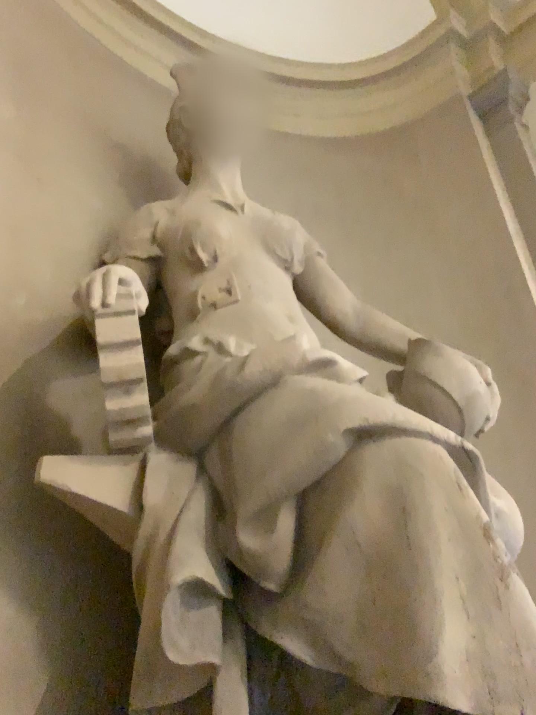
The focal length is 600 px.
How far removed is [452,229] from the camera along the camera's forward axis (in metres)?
3.62

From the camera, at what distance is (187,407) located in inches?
68.7

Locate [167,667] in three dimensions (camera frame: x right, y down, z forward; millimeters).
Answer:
(-261, 802, 1547)

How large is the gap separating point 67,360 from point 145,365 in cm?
32

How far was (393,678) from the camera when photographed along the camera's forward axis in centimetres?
121

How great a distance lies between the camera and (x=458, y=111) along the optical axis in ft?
12.7

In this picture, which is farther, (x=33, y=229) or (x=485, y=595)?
(x=33, y=229)

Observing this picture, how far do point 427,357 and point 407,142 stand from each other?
7.87 ft

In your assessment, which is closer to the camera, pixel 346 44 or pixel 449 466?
pixel 449 466

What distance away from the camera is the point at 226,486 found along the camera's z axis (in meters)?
1.67

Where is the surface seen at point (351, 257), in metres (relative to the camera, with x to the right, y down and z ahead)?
(0.51, -0.61, 3.71)

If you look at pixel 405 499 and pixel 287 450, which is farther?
pixel 287 450

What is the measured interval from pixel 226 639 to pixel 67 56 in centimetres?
277

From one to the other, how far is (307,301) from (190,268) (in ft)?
1.90

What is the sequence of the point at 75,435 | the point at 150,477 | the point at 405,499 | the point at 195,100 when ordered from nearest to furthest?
the point at 405,499 → the point at 150,477 → the point at 75,435 → the point at 195,100

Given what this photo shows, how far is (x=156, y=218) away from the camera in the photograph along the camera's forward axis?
2.53 meters

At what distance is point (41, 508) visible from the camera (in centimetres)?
200

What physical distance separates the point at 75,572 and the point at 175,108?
6.55 ft

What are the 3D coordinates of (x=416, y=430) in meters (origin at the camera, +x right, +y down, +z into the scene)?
(0.34, 0.17, 1.40)

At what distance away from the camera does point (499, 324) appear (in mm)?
3289

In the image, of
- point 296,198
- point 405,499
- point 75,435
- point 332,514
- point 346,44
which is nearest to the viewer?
point 405,499

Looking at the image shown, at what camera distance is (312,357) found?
5.88 feet

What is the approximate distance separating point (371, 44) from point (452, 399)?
3368 mm
